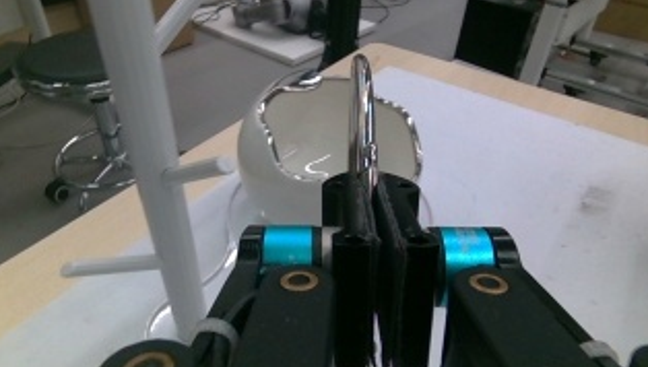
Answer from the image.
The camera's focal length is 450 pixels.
**Question:** What distance separates the surface at <409, 73> from the camera?
**Answer:** 62 cm.

**Question:** camera to the surface at <426, 157> distance pls
**Answer:** 46 cm.

**Question:** the surface at <360, 36> further from lens than the surface at <314, 112>
Write 1 for yes and 0 for no.
**Answer:** 1

**Question:** Tell me how far it is between the surface at <574, 264> and the surface at <572, 83>.
**Answer:** 203 cm.

**Question:** Estimate the distance that separates the surface at <292, 110> and the surface at <409, 73>.
**Answer:** 33 cm.

**Question:** what's the gap in depth from the surface at <574, 264> to the surface at <572, 83>
**Answer:** 171 cm.

**Question:** How far off is the surface at <314, 112> from the surface at <360, 36>?
**Answer:** 232 cm.

